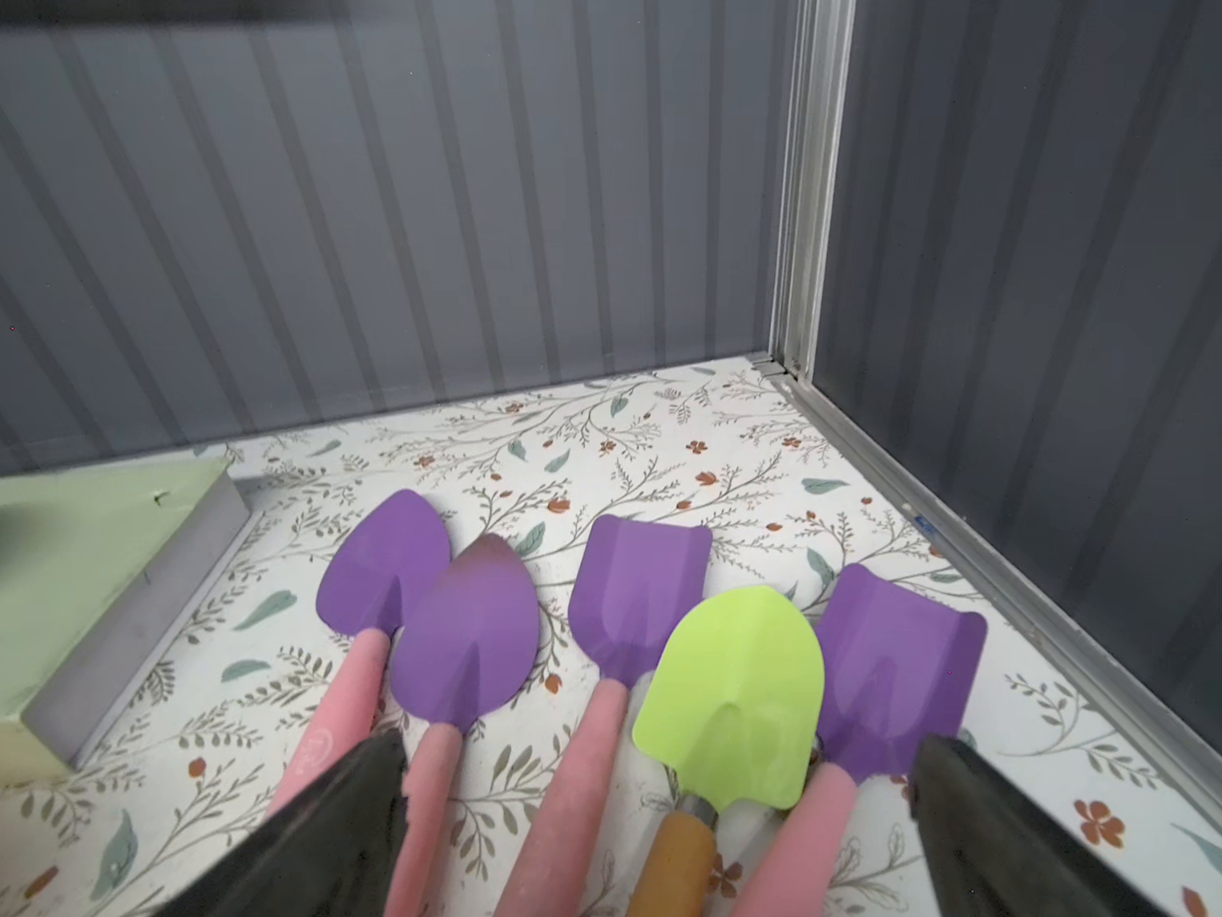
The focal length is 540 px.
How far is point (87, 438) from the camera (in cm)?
47.7
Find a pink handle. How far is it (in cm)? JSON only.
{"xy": [542, 894], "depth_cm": 17.0}
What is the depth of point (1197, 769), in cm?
22.6
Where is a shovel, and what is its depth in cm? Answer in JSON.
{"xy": [729, 711], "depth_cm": 24.2}
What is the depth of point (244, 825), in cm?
21.6
